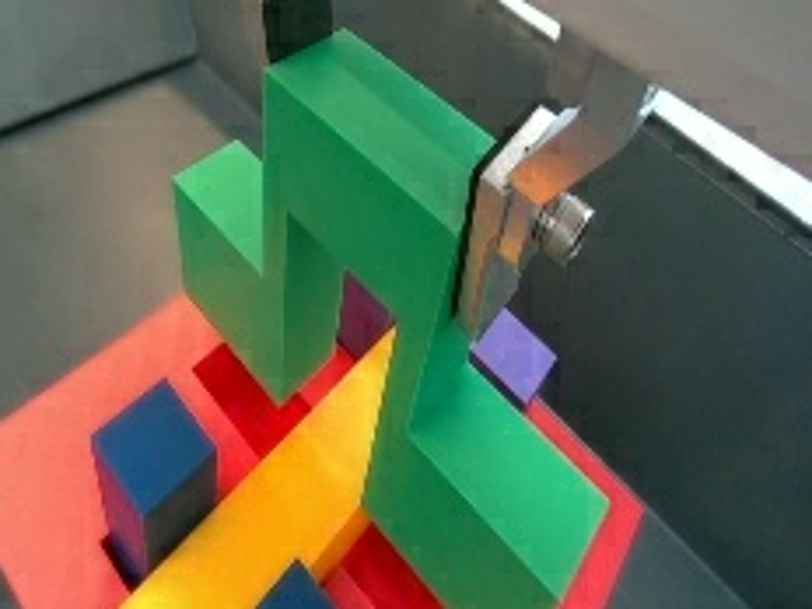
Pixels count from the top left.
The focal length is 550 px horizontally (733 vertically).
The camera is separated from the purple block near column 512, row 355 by 9.4 inches.
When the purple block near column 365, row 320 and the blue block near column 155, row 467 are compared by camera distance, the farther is the purple block.
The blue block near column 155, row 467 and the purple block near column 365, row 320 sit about 4.9 inches from each other.
